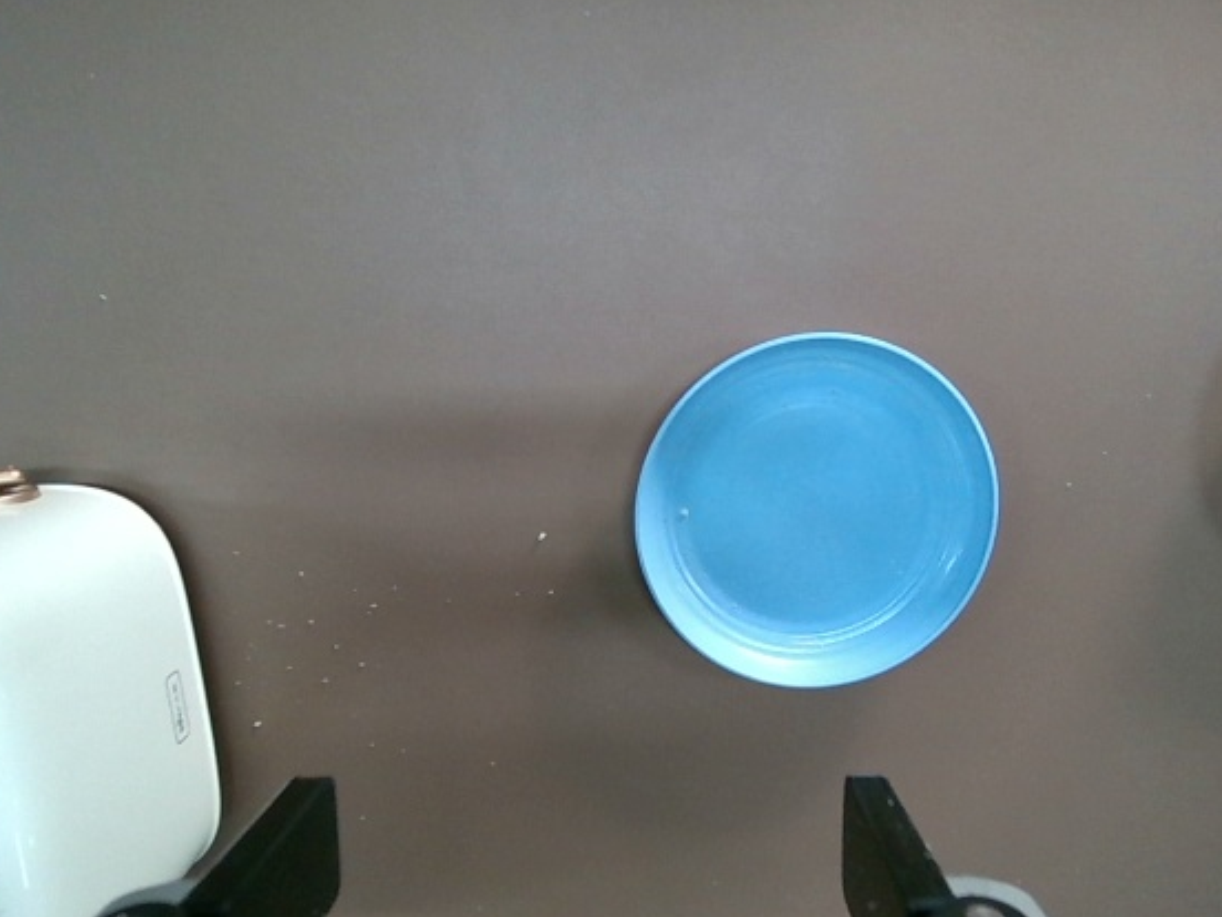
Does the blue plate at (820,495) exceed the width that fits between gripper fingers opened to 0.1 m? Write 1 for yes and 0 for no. 1
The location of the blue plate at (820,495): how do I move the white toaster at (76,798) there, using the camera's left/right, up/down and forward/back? 0.339 m to the right, then 0.125 m up, then 0.121 m forward
